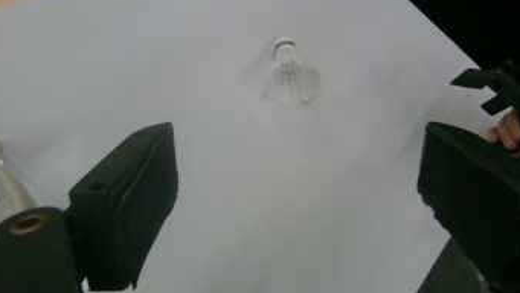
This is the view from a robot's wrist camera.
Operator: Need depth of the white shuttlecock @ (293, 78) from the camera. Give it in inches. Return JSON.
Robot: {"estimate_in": 15.5}
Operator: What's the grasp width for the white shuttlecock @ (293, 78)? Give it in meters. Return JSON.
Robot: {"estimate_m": 0.052}
